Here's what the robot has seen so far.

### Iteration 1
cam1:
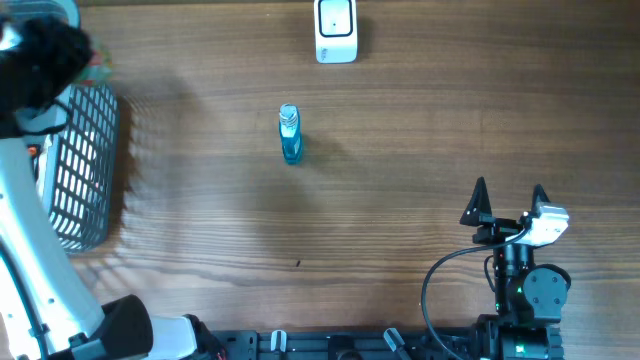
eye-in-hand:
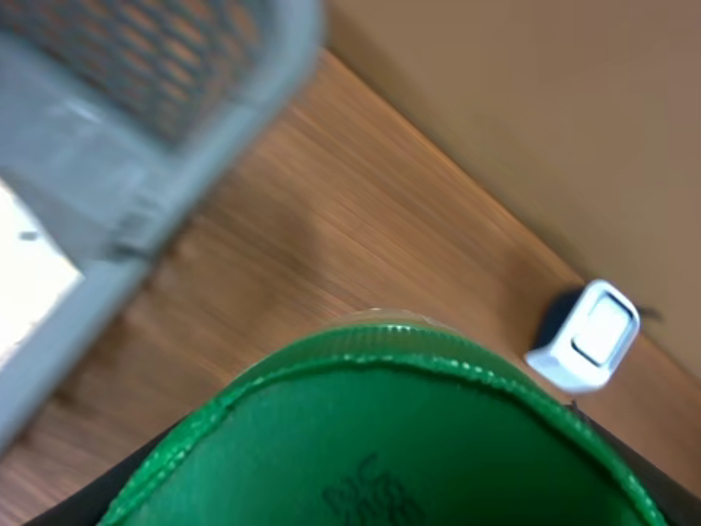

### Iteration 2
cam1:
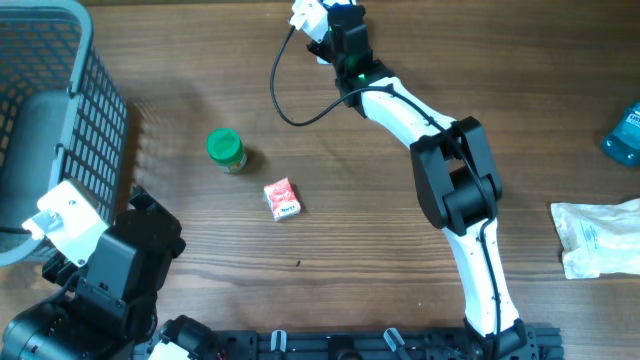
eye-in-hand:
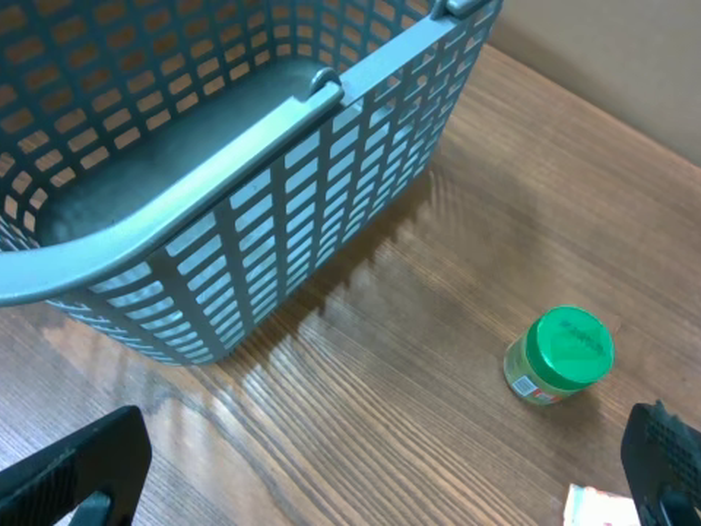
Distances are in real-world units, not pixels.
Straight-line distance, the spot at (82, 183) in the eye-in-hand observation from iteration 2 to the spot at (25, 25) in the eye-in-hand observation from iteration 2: 150 mm.
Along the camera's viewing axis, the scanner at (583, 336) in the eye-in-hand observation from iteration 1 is 540 mm out.
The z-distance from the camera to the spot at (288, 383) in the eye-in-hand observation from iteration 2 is 427 mm.
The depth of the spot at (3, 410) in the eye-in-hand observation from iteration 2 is 405 mm.
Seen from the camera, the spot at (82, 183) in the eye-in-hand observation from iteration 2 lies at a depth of 487 mm.
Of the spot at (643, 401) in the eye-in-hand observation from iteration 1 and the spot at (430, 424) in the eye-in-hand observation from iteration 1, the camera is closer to the spot at (430, 424) in the eye-in-hand observation from iteration 1.
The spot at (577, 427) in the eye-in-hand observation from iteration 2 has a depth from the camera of 418 mm.
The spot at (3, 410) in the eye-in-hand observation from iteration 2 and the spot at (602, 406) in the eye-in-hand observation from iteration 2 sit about 520 mm from each other.
